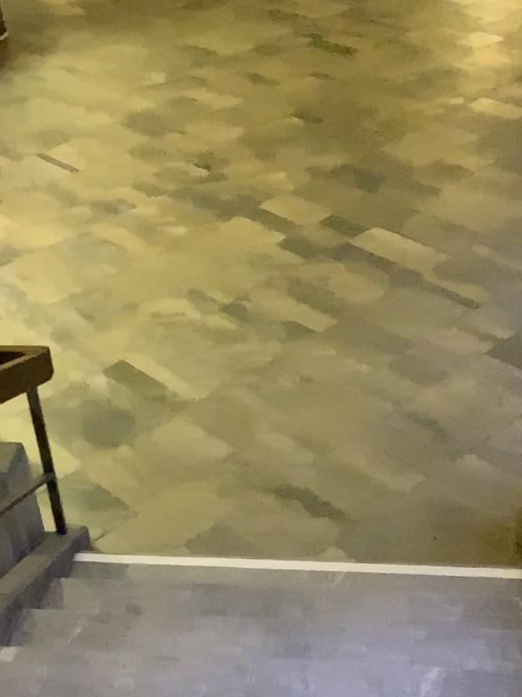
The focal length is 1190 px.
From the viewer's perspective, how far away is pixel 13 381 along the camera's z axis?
12.4ft

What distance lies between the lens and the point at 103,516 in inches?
189

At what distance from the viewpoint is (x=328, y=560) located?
4642 millimetres

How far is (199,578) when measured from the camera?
174 inches
